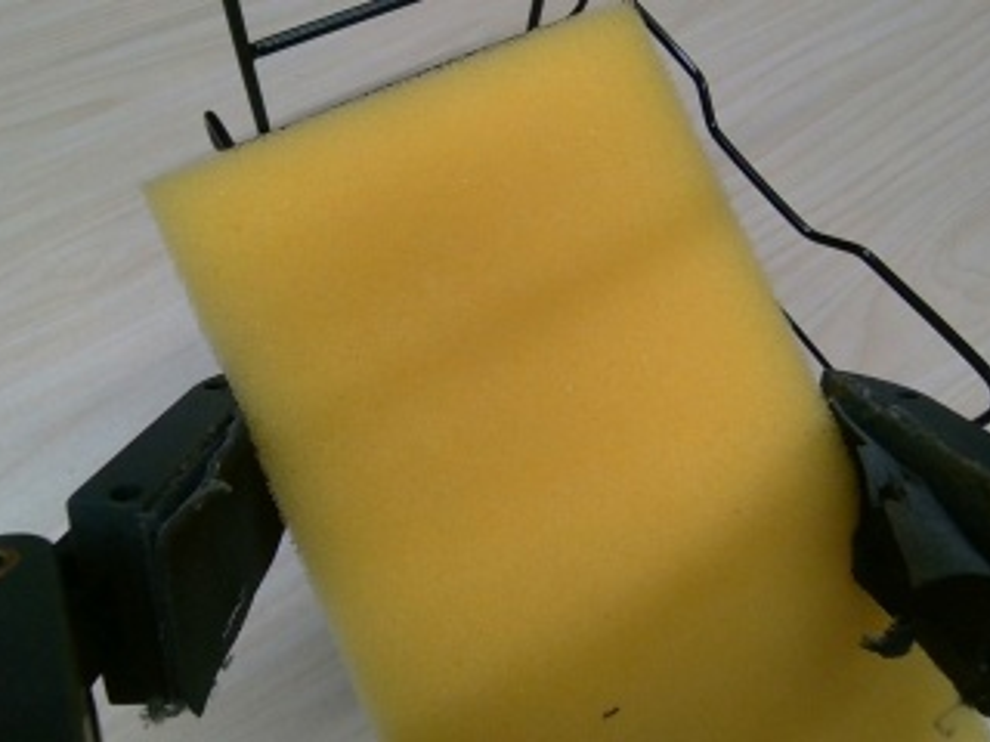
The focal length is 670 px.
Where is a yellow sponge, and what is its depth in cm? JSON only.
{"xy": [555, 456], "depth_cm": 7.8}
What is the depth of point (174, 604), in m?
0.066
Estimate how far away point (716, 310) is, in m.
0.082
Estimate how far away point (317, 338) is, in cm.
7.6
